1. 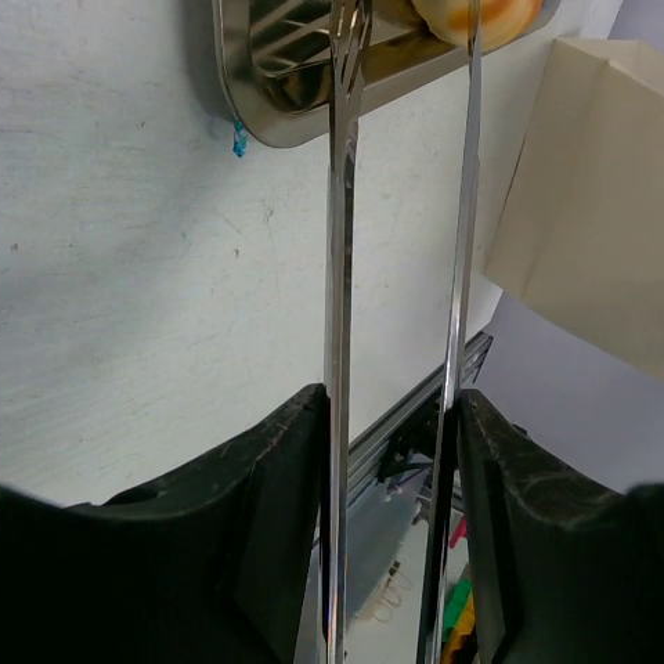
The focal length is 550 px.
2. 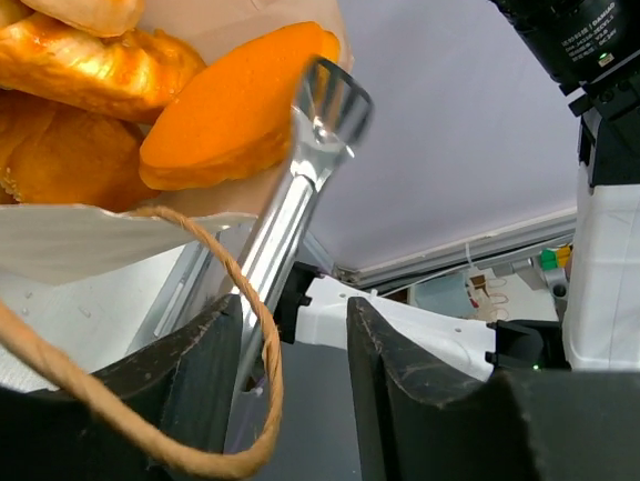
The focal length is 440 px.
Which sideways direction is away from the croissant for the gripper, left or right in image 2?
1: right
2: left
1

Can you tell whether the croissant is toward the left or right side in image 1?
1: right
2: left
1

